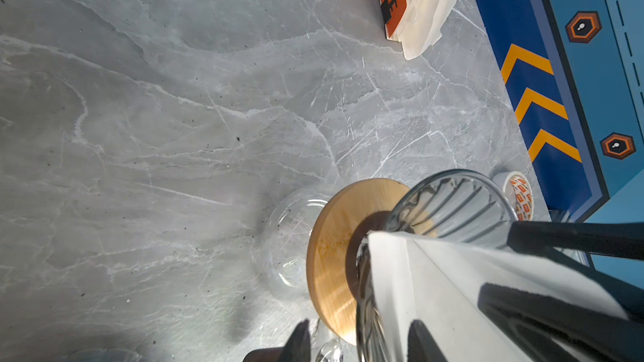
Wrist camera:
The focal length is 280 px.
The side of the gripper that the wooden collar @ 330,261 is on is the left.
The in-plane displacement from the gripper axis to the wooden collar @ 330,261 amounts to 2 centimetres left and 3 centimetres down.
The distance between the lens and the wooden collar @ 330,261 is 16 centimetres.
